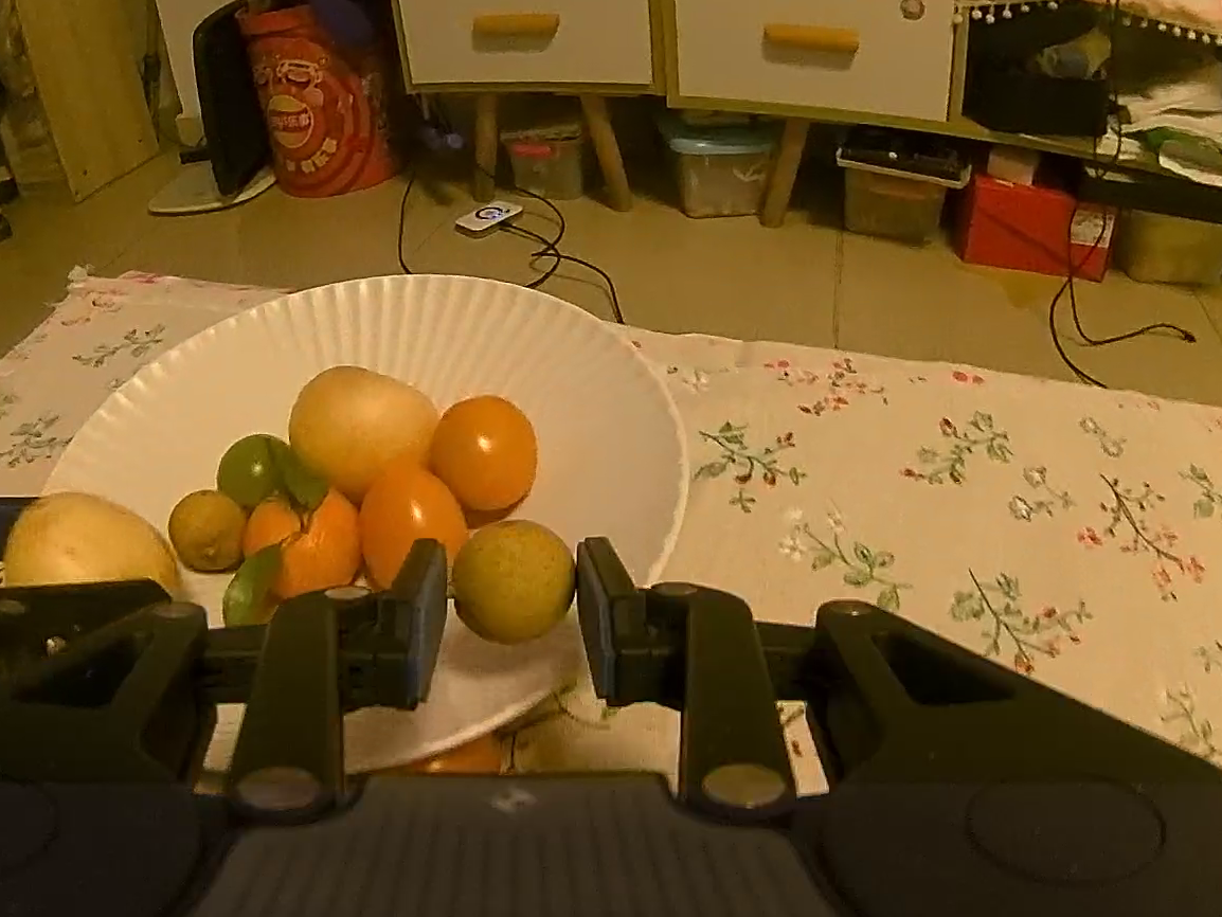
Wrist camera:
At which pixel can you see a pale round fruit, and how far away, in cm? x=363, y=431, 24 cm
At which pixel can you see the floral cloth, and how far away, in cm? x=993, y=505, 24 cm
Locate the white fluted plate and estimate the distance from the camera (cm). x=517, y=336, 29 cm
